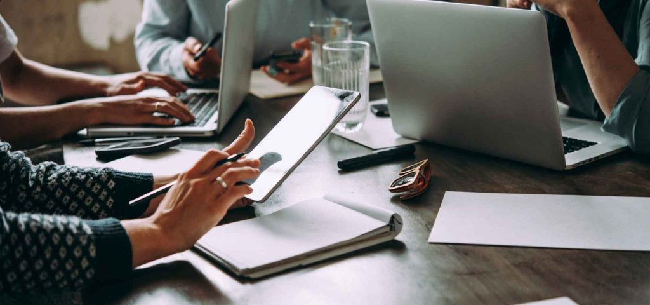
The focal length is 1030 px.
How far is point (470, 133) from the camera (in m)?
1.27
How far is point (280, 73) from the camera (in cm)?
167.2
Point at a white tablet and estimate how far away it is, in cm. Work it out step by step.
Pixel: (298, 136)
Opposite edges: (246, 196), (340, 89)
Size in pixels = sqrt((340 - 246)^2 + (196 - 89)^2) = 142 px
Actual size ≈ 16.0 cm
Distance = focal length * actual size / size in pixels = 1030 * 16.0 / 142 = 116.1 cm
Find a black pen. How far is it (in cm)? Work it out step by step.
Pixel: (146, 197)
Opposite edges: (127, 210), (244, 153)
Size in pixels = sqrt((244 - 127)^2 + (210 - 153)^2) = 130 px
Actual size ≈ 13.8 cm
Distance = focal length * actual size / size in pixels = 1030 * 13.8 / 130 = 109.3 cm
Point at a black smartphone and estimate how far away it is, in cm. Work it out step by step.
Pixel: (138, 147)
Opposite edges: (95, 153), (180, 141)
Size in pixels = sqrt((180 - 95)^2 + (153 - 141)^2) = 86 px
Actual size ≈ 10.8 cm
Distance = focal length * actual size / size in pixels = 1030 * 10.8 / 86 = 129.3 cm
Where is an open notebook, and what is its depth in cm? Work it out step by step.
Pixel: (298, 234)
Opposite edges: (200, 250), (399, 217)
Size in pixels = sqrt((399 - 200)^2 + (250 - 217)^2) = 202 px
Actual size ≈ 20.0 cm
Distance = focal length * actual size / size in pixels = 1030 * 20.0 / 202 = 102.0 cm
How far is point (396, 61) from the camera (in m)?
1.31
